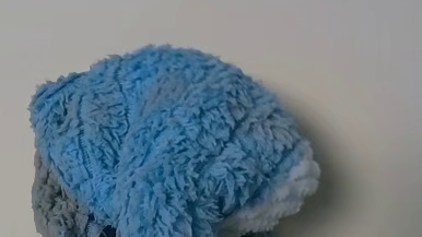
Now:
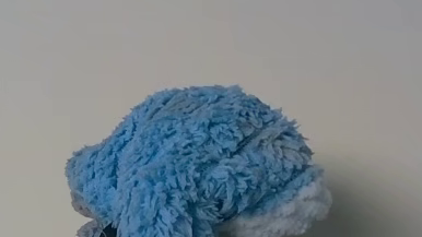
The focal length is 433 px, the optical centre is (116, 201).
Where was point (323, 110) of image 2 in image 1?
out of view
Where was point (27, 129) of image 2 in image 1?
out of view
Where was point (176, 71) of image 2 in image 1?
out of view
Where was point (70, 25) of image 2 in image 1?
out of view
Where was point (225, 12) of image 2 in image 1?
out of view
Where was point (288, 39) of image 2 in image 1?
out of view
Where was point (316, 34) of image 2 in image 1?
out of view
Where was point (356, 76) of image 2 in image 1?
out of view
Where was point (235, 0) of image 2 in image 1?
out of view
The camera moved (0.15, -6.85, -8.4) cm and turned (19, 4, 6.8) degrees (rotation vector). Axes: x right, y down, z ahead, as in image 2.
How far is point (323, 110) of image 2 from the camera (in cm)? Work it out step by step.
Same point in image 1: out of view, so can't triangulate
Depth ≈ 25.8 cm
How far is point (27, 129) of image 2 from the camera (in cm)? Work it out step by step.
Same point in image 1: out of view, so can't triangulate
Depth ≈ 34.7 cm
